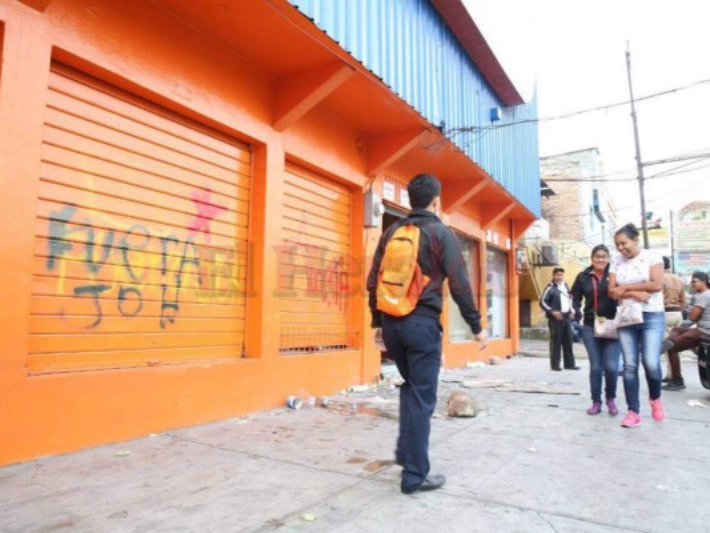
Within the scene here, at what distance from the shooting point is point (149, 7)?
443 centimetres

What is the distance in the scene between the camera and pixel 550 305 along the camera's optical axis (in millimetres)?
10037

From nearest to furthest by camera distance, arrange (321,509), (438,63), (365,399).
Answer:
(321,509), (365,399), (438,63)

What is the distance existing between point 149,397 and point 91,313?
2.63 ft

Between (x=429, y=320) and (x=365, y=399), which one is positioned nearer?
(x=429, y=320)

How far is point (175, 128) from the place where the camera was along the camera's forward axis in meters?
4.82

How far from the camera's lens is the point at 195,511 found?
2656 mm

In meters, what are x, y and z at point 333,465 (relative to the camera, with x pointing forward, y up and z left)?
(3.52, -1.34, 0.14)

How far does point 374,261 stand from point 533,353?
452 inches

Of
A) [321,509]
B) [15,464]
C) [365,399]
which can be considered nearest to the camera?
[321,509]

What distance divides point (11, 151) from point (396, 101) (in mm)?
4229

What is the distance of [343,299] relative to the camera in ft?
23.6

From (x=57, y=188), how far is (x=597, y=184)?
3063 cm

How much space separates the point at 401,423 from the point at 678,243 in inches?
1659

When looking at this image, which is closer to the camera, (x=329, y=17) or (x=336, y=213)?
(x=329, y=17)

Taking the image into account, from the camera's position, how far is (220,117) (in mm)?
5067

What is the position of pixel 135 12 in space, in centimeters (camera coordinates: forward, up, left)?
(431, 208, 180)

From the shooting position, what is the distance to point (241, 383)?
5.08 meters

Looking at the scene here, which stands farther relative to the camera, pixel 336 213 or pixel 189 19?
pixel 336 213

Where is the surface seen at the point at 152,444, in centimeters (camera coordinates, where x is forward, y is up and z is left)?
(393, -133, 151)

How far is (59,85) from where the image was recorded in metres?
3.88

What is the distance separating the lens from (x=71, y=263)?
12.7 feet

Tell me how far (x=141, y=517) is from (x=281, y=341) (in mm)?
3377
